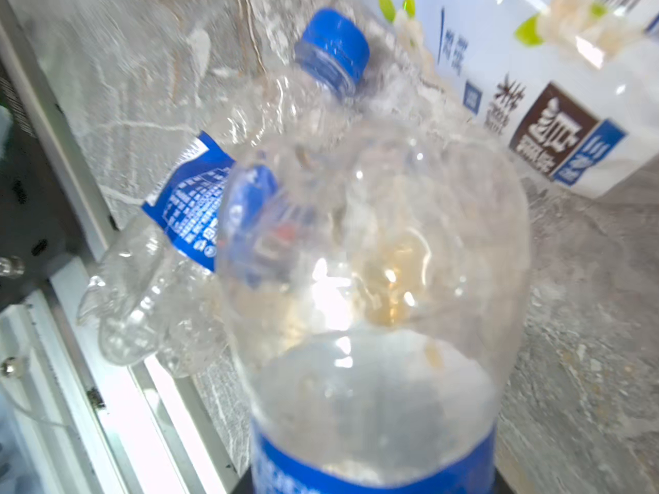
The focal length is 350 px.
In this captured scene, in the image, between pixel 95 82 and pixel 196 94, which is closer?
pixel 196 94

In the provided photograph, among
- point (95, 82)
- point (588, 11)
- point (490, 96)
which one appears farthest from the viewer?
point (95, 82)

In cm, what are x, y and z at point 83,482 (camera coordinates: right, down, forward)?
(-12.5, 11.5, 19.1)

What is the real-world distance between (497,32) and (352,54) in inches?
2.54

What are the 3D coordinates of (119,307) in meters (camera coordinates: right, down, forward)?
(-0.077, 0.022, 0.138)

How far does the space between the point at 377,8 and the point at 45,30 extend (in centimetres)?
22.6

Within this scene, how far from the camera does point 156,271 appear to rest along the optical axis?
0.136 meters

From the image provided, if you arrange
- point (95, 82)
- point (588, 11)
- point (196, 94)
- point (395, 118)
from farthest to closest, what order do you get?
point (95, 82), point (196, 94), point (395, 118), point (588, 11)

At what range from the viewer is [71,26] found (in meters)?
0.239

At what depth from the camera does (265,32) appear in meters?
0.197

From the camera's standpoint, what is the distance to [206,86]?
20.3 centimetres

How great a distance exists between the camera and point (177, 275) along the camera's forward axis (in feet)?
0.437

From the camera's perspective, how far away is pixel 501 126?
0.121 meters

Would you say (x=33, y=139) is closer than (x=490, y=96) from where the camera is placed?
No

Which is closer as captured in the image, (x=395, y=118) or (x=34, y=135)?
(x=395, y=118)

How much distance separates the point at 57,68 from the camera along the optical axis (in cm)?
23.7

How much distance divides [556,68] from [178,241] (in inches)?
5.29

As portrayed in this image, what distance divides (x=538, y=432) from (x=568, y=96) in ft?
0.394

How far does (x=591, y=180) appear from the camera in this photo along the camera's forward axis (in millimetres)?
105

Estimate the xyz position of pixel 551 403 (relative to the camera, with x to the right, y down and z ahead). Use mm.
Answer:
(92, 61, 131)

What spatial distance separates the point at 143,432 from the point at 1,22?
0.874ft

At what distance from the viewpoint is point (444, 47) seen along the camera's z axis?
0.119 meters

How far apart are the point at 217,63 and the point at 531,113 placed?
0.168 meters
